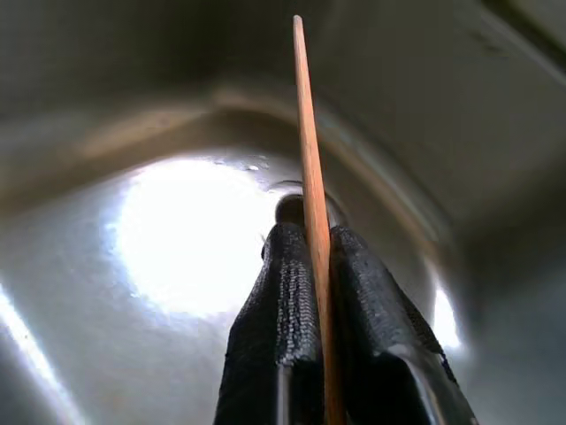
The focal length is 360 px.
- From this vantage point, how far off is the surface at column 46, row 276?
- 30 centimetres
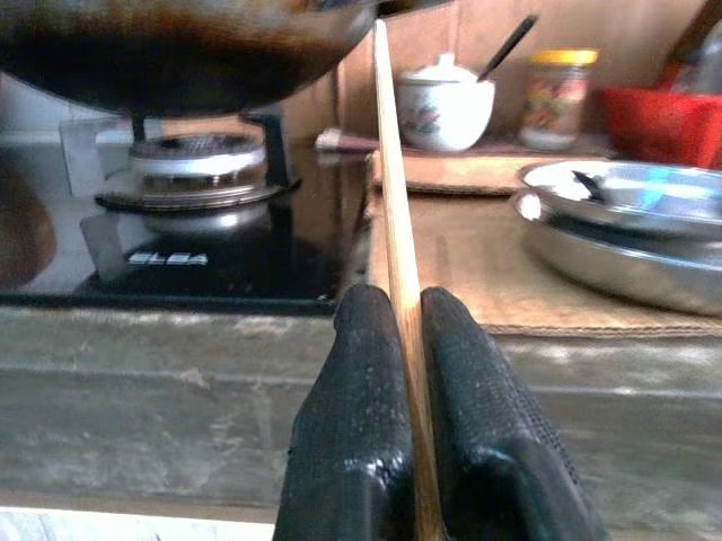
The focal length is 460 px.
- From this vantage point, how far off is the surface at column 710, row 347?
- 18 centimetres
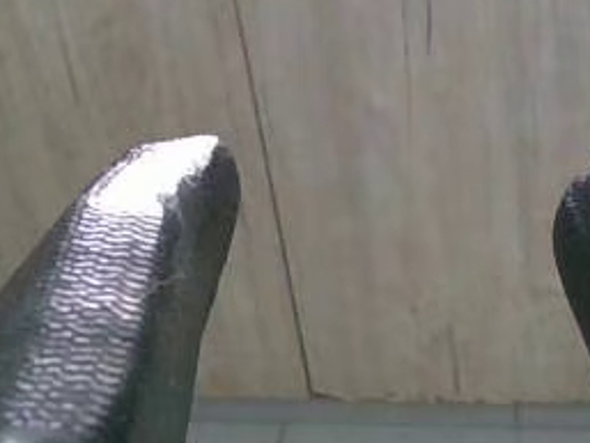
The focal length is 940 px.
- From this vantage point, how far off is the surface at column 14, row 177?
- 100 centimetres
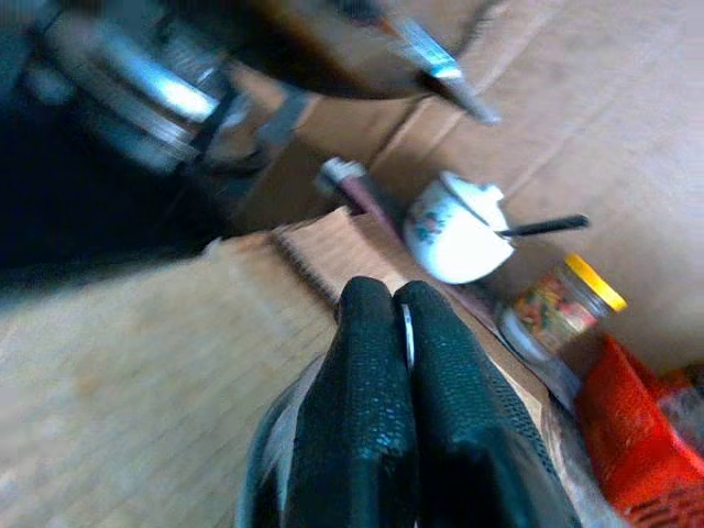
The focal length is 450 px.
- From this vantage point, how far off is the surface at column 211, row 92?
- 32 centimetres
